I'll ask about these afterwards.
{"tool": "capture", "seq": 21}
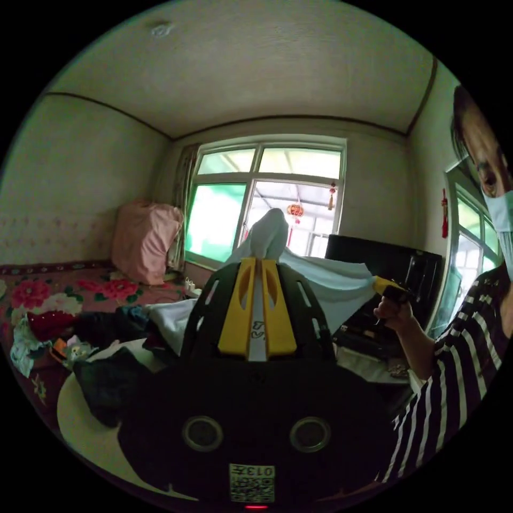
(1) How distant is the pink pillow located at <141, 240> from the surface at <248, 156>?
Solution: 146 cm.
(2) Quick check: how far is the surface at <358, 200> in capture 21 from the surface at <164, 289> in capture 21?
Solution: 195 cm.
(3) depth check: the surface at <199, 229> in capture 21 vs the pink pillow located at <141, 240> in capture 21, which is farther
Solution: The surface at <199, 229> in capture 21.
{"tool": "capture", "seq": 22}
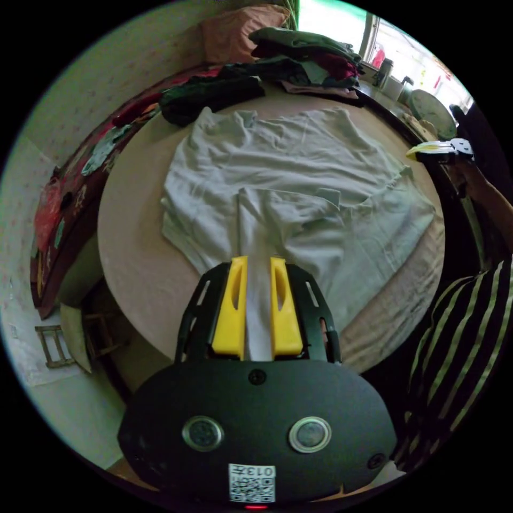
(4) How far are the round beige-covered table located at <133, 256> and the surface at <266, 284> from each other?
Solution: 24 cm.
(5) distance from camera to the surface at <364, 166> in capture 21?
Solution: 99 cm.
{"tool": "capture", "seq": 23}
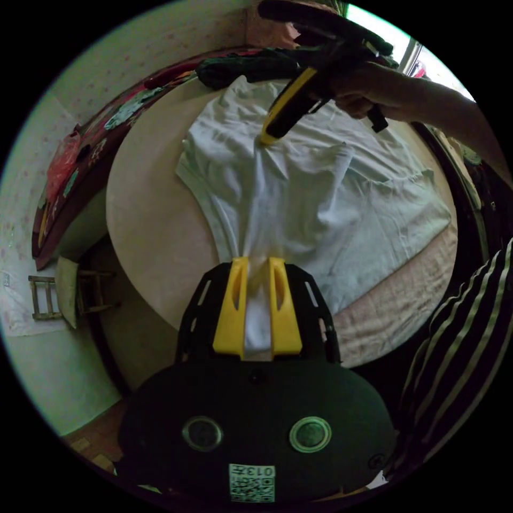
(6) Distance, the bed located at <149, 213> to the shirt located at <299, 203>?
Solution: 22 cm.
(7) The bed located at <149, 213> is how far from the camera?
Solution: 19 cm.
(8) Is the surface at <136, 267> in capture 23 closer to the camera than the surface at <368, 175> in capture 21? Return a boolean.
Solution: True
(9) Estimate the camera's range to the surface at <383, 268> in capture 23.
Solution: 16 cm.
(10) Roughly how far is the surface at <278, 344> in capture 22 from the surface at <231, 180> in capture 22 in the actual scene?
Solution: 24 cm.
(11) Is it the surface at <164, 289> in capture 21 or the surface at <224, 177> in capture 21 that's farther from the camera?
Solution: The surface at <224, 177> in capture 21.
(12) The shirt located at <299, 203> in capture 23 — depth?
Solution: 17 cm.
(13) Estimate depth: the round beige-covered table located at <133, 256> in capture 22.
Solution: 21 cm.
